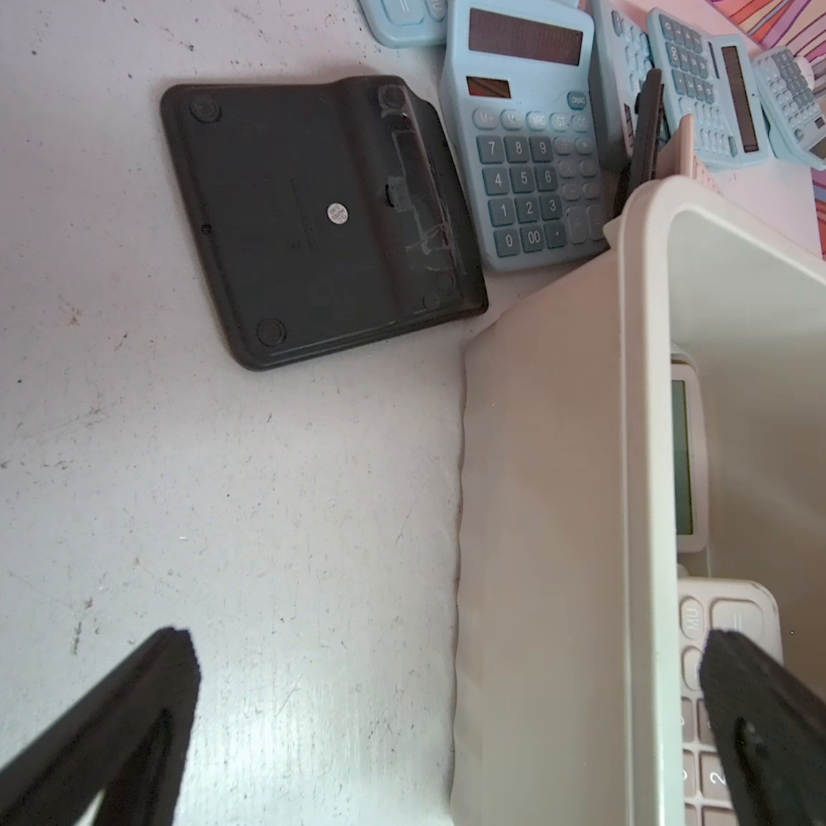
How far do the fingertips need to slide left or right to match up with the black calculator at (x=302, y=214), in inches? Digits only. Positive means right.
-3.0
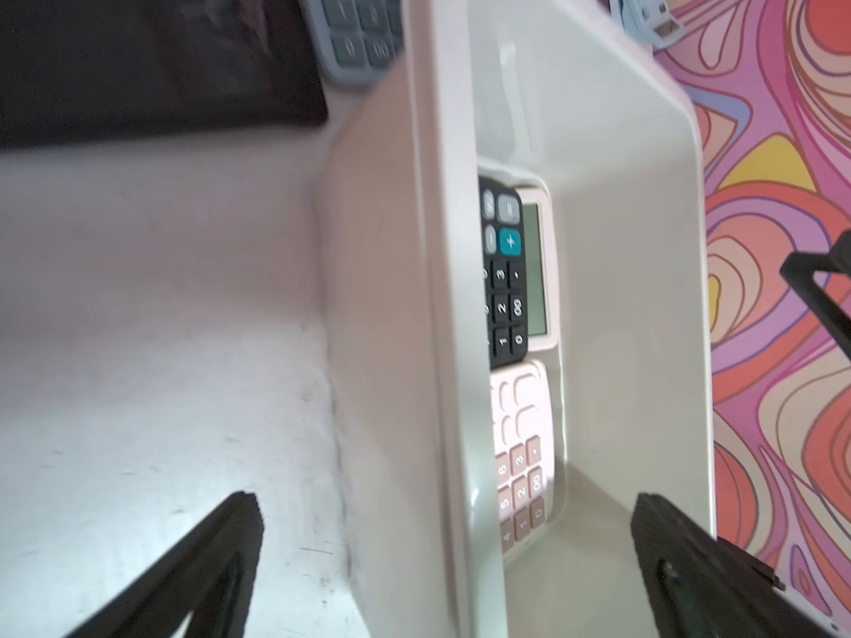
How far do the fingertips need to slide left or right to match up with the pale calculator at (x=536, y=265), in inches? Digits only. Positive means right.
+2.2
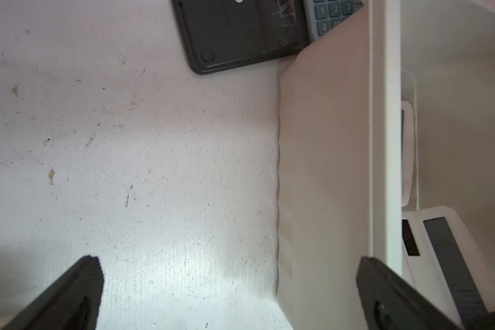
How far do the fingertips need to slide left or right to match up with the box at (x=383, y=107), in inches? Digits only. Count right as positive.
+3.1
